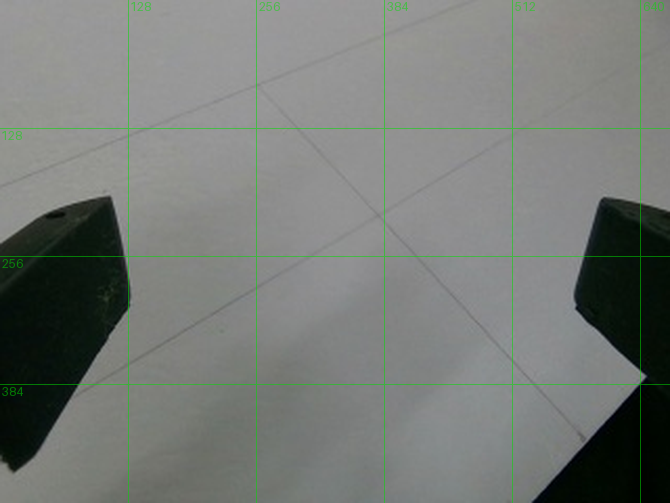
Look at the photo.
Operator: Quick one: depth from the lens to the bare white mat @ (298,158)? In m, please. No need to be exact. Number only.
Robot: 0.20
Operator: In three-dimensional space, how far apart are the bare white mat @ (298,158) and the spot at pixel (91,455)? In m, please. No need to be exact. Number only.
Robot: 0.13
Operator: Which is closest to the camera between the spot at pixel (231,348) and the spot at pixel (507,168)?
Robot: spot at pixel (231,348)
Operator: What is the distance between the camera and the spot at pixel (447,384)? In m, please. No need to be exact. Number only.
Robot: 0.16
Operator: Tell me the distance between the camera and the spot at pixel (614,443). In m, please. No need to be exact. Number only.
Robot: 0.15
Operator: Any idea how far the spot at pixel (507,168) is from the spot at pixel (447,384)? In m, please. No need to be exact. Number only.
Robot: 0.11
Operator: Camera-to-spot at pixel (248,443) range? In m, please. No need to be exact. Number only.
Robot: 0.14
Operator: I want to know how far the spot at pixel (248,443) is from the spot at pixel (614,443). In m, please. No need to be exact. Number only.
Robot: 0.12
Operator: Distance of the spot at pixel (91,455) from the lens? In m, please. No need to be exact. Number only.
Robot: 0.13
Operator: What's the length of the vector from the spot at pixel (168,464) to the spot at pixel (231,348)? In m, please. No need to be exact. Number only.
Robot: 0.04
